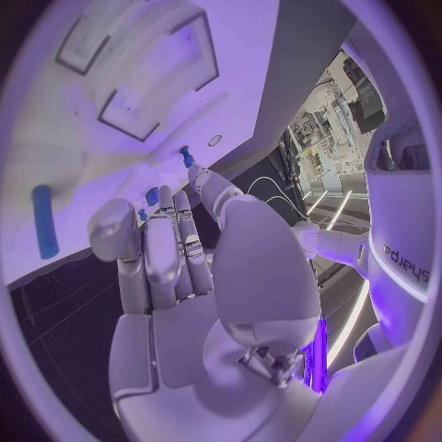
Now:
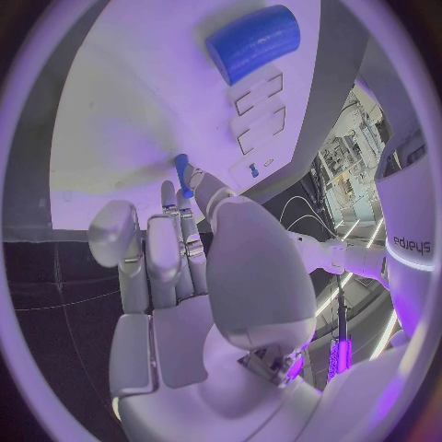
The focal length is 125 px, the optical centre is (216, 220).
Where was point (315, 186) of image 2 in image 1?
[284, 161]
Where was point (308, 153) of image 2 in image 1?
[276, 126]
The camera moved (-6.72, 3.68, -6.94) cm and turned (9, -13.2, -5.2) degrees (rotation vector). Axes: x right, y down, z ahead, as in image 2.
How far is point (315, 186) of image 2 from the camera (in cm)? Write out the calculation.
Match in image 1: (284, 161)
Lens distortion: too large to triangulate
Depth by eye ≈ 64.3 cm
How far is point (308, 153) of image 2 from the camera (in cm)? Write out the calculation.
Match in image 1: (276, 126)
Lens distortion: too large to triangulate
Depth by eye ≈ 32.7 cm
